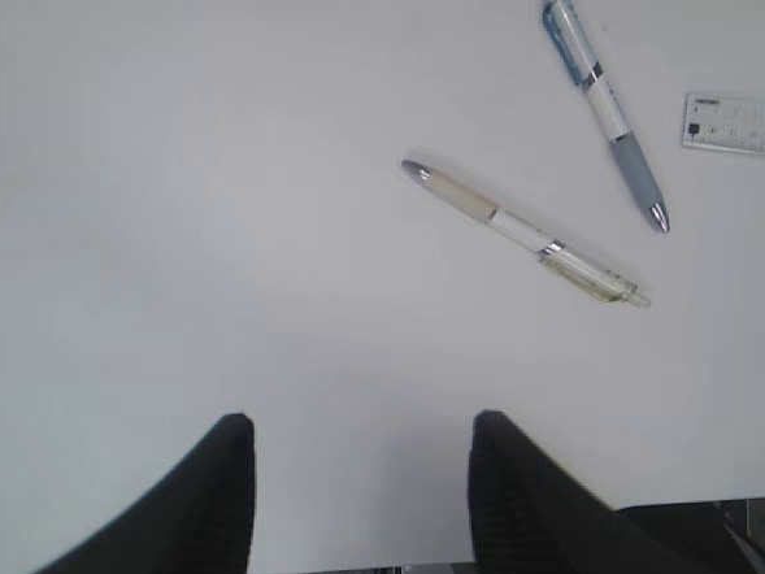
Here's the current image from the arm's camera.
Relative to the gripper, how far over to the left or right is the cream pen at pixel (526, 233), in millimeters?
88 mm to the right or so.
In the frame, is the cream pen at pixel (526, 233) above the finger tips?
Yes.
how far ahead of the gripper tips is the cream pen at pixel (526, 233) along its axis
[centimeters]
22.0 cm from the fingertips.
